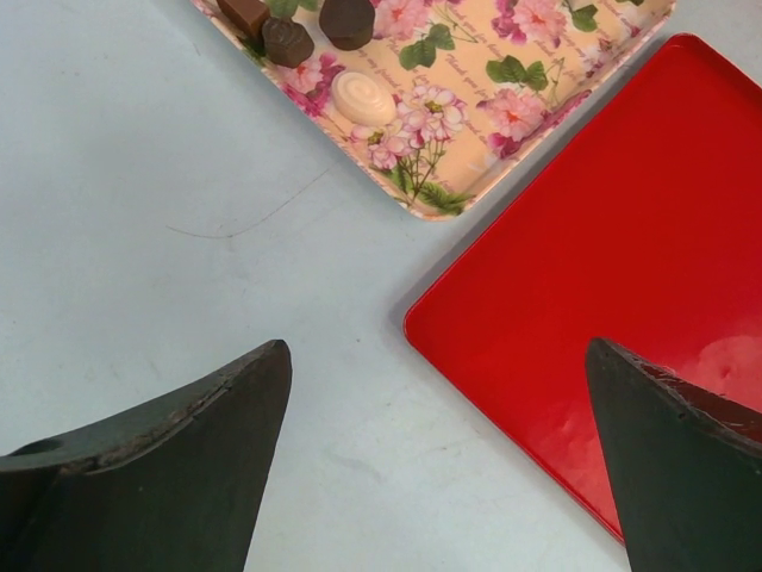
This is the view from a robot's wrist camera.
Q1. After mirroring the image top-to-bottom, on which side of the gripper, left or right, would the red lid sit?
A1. right

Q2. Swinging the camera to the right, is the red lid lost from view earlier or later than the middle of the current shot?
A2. later

